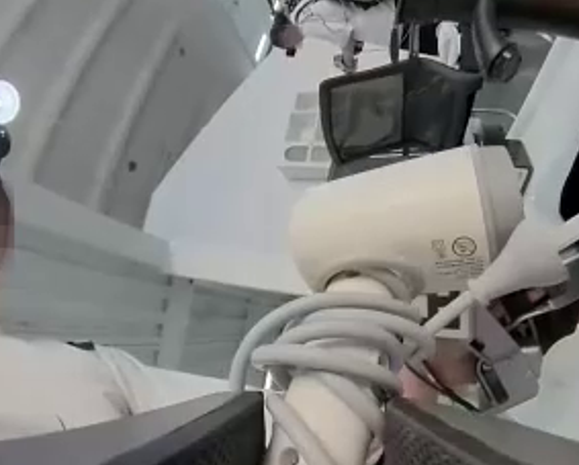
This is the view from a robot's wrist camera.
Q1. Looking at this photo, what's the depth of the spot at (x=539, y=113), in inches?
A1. about 11.9 in

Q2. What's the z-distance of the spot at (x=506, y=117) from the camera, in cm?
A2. about 145.8 cm

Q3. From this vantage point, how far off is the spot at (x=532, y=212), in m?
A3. about 0.355 m

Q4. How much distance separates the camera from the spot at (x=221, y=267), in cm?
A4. about 233.7 cm

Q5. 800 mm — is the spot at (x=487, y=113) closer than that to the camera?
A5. no

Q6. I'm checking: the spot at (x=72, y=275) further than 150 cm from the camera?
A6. yes

